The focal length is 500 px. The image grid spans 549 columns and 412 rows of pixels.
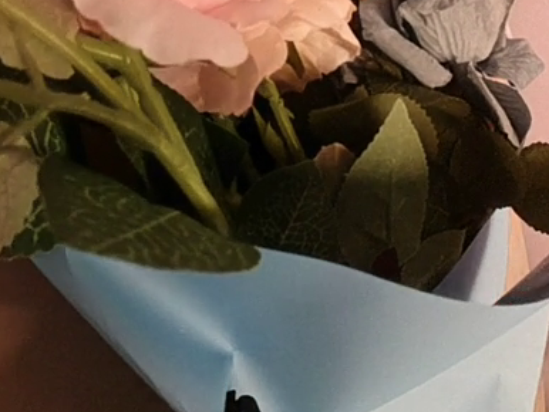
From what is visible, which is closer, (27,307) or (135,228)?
(135,228)

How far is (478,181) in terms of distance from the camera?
0.192m

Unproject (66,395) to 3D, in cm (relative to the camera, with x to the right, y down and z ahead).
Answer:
(-5.0, 4.8, 11.1)

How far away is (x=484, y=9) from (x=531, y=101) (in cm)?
61.6

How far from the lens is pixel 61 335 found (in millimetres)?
115

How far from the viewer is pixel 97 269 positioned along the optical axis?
0.086 m

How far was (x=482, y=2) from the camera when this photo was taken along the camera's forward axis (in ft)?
0.601

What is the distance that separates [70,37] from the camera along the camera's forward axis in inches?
3.12

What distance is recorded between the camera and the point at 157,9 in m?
0.088

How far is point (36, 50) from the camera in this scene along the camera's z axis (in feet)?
0.252

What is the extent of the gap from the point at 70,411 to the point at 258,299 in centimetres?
6.0

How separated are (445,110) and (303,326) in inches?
4.88

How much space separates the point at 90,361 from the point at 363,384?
0.222ft

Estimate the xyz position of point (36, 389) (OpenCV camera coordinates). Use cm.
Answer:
(-5.5, 4.5, 10.5)

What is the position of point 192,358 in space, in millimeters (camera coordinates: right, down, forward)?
(-15, 29, 91)

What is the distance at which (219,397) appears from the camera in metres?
0.087

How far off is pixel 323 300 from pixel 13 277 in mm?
72

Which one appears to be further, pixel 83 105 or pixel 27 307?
pixel 27 307

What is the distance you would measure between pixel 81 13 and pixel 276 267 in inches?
2.34

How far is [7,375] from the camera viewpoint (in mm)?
101

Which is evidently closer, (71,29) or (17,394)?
(71,29)
